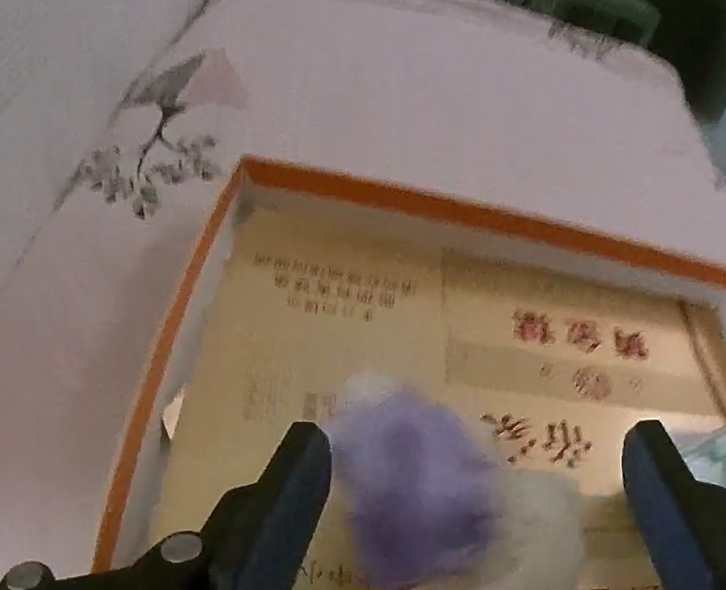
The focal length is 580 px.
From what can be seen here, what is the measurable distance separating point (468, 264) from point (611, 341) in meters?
0.084

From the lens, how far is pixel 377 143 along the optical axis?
1.214 feet

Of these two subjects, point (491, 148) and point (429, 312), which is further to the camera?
point (491, 148)

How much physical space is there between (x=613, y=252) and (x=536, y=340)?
7.5 cm

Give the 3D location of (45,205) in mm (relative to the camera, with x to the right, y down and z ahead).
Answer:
(-178, -46, 281)

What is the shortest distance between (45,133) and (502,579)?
0.294 meters

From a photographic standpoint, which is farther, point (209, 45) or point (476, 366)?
point (209, 45)

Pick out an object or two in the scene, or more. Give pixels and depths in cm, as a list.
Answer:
- orange-rimmed box [488, 228]: 28.7 cm
- plush toy [488, 552]: 14.4 cm

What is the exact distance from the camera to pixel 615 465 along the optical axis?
218 mm

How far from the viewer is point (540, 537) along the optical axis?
15.0 centimetres

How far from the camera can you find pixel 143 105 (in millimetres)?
364

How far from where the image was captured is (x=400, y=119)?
15.77 inches

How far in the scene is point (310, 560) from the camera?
0.178 m

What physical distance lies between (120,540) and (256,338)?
10.6 centimetres

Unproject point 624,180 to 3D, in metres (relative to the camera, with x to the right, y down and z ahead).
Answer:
(0.202, -0.090, 0.410)

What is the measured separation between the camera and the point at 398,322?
258mm

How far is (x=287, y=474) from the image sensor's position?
9.9 cm
